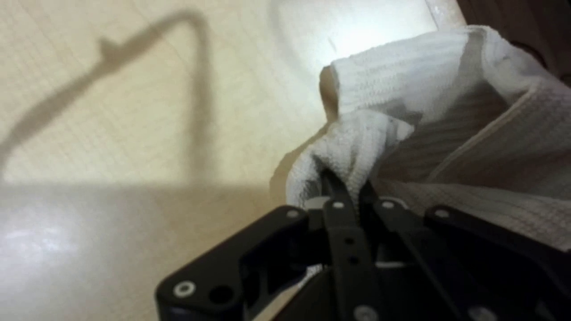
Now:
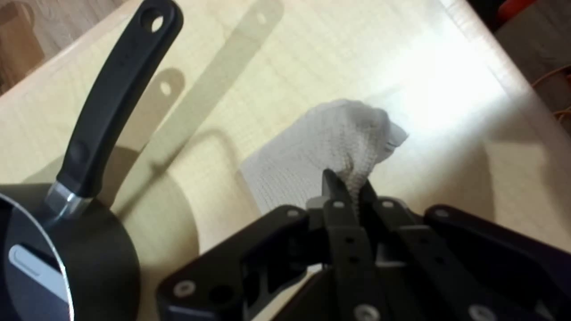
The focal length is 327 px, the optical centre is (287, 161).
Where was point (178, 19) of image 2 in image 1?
out of view
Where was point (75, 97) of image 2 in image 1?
out of view
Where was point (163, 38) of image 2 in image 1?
out of view
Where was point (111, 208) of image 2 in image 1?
out of view
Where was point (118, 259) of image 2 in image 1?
out of view
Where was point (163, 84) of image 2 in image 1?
out of view
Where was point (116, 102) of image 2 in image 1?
out of view
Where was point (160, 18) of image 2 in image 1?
out of view
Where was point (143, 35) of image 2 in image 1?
out of view
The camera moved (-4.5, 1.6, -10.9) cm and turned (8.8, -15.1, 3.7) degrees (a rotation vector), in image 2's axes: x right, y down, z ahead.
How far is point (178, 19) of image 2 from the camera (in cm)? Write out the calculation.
Match in image 1: out of view, so can't triangulate
Estimated depth ~ 22.9 cm
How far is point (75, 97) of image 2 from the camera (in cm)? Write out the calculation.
Match in image 1: out of view, so can't triangulate
Estimated depth ~ 34.2 cm
